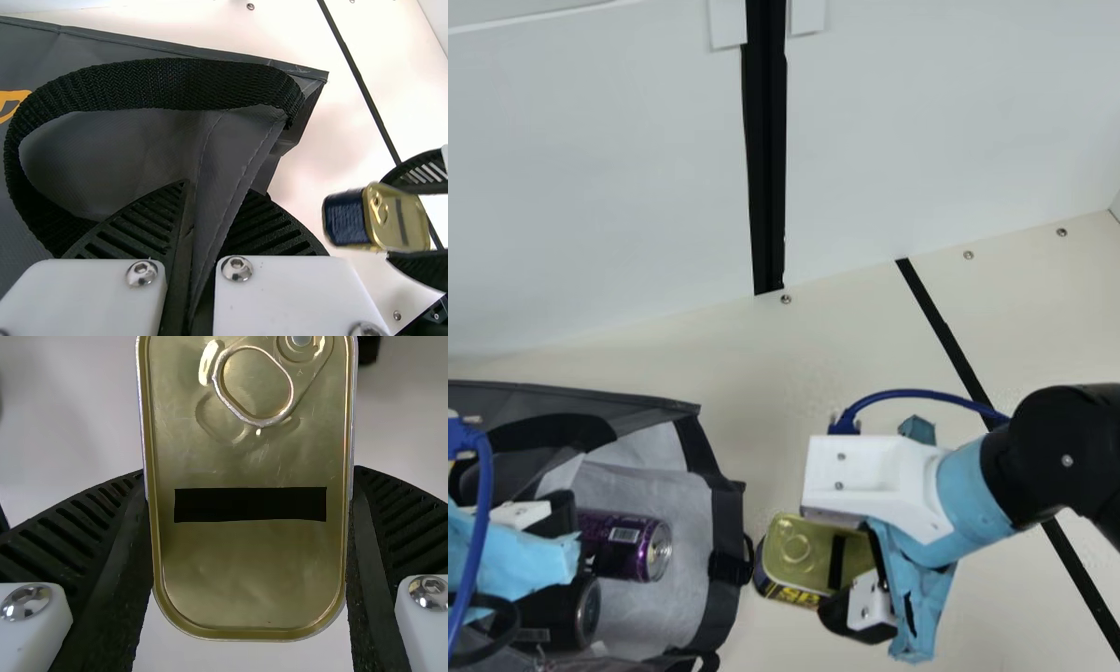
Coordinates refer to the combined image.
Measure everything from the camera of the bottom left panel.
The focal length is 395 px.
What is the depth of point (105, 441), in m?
0.284
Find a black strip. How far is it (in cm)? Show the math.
Position in the image: (250, 505)
Edge pixels: (174, 505), (325, 504)
Size in pixels = √((325 - 174)² + (505 - 504)²) = 151 px
Real size ≈ 3.9 cm
Distance = focal length × real size / size in pixels = 395 × 3.9 / 151 = 10.2 cm
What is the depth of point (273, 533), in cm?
10.2
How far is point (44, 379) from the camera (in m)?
0.290
